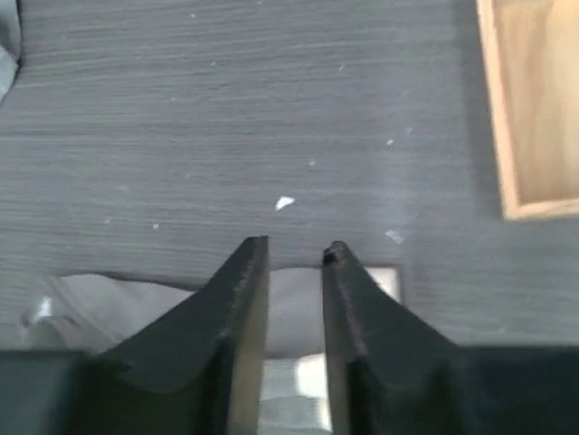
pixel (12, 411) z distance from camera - 1.3 inches
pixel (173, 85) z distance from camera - 14.7 inches
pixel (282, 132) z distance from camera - 13.7 inches
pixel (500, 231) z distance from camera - 12.1 inches
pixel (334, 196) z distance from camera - 13.2 inches
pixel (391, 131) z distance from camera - 12.9 inches
